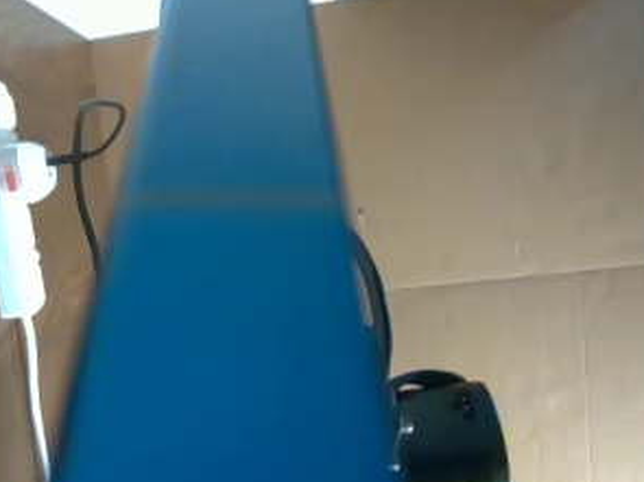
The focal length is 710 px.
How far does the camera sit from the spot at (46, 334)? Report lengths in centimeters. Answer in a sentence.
The range from the camera to the spot at (46, 334) is 70.6 centimeters.

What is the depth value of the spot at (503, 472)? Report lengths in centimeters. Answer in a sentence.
The camera sees the spot at (503, 472) at a depth of 28.8 centimeters.

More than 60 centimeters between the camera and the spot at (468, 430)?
No.

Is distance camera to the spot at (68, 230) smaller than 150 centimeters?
Yes.

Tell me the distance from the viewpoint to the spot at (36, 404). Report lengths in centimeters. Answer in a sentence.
The spot at (36, 404) appears at a camera distance of 63.4 centimeters.

